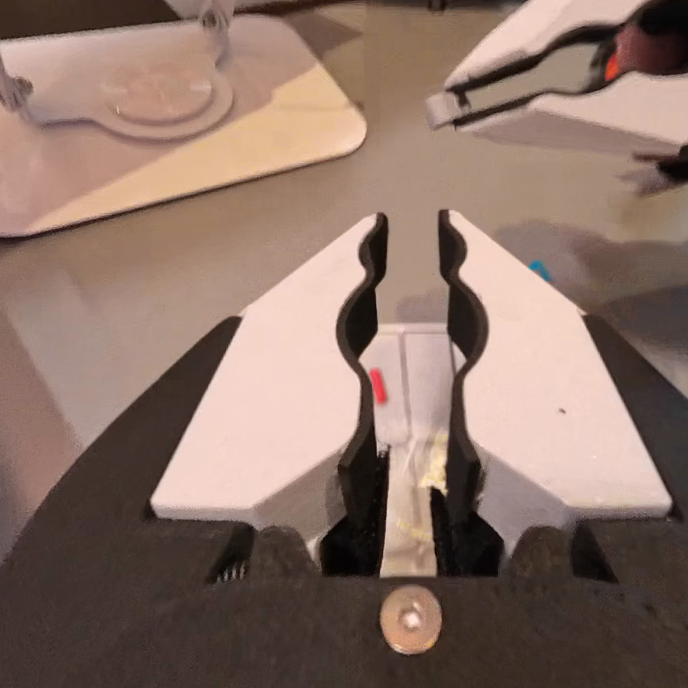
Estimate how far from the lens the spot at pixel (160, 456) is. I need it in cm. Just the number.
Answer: 7.7
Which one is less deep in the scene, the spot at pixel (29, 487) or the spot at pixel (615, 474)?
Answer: spot at pixel (615, 474)
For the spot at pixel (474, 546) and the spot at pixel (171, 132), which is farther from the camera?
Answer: spot at pixel (171, 132)
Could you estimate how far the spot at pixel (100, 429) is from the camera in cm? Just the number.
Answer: 22.7
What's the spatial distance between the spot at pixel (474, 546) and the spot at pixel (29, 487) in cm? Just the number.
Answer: 17.0
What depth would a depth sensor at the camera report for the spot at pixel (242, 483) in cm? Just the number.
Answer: 7.2
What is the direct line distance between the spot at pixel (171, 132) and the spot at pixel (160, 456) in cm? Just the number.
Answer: 27.4
